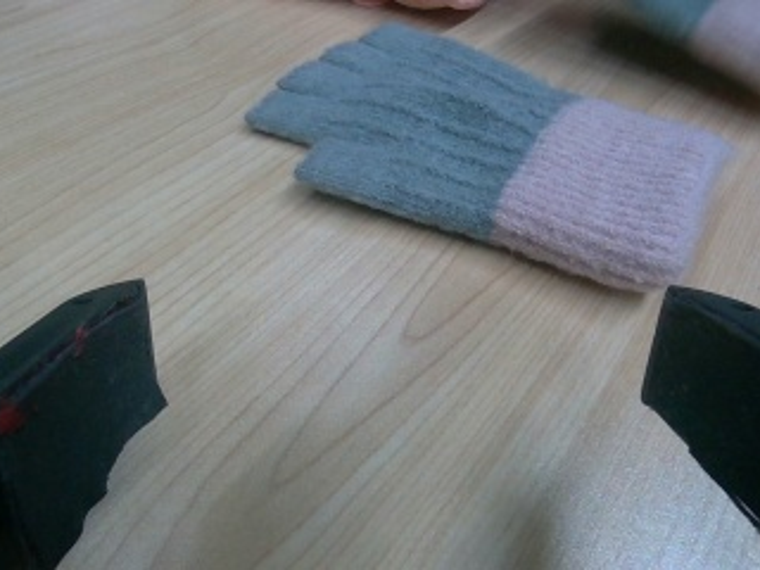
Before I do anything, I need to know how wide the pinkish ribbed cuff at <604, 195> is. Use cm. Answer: about 5.3 cm
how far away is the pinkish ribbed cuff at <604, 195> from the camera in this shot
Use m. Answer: about 0.151 m
